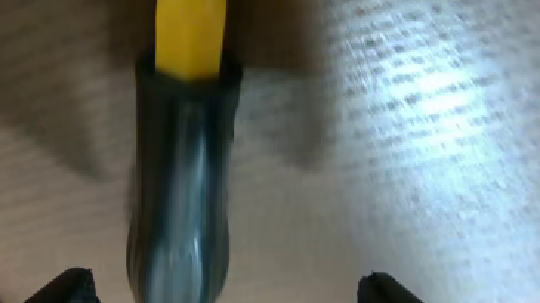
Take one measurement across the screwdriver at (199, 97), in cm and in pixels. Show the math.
Physical size ≈ 1.6 cm
Edge pixels: (138, 94), (237, 99)
Size in the image = sqrt((237 - 138)^2 + (99 - 94)^2) = 99 px
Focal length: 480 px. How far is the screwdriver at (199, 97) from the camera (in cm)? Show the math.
Distance = focal length * physical size / size in the image = 480 * 1.6 / 99 = 7.8 cm
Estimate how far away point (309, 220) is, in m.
0.119
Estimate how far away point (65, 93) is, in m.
0.097
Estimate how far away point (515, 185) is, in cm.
11.0
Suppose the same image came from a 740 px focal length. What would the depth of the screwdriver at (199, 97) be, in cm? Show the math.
Distance = focal length * physical size / size in the image = 740 * 1.6 / 99 = 12.0 cm
